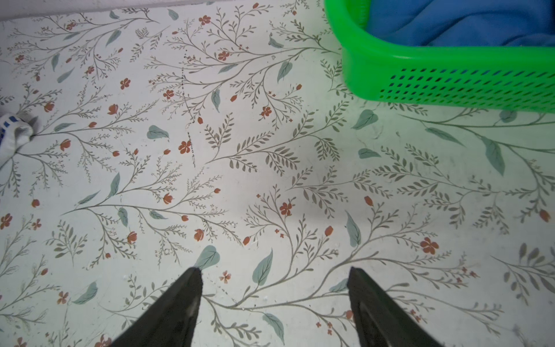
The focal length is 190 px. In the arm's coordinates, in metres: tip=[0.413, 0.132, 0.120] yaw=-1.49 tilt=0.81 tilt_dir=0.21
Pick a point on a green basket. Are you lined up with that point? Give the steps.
Green basket: pixel (450, 84)
Going straight down, the gripper lands at: (287, 260)
Offset right in the picture ~ 0.149 m
Offset up in the picture ~ 0.136 m
Picture right, in the arm's axes = (cos(yaw), sin(yaw)) = (cos(-1.49), sin(-1.49)) = (0.081, -0.997)
Picture up, in the arm's axes = (-sin(yaw), cos(yaw)) = (0.997, 0.081)
Move = offset right * picture right + offset up * picture up = 0.149 * (0.081, -0.997) + 0.136 * (0.997, 0.081) = (0.148, -0.138) m
Target = tip + move = (0.413, 0.132) + (0.148, -0.138) = (0.561, -0.006) m
Distance to move = sqrt(0.148**2 + (-0.138)**2) = 0.202 m
Lined up (within 0.02 m)? 0.202 >= 0.02, so no
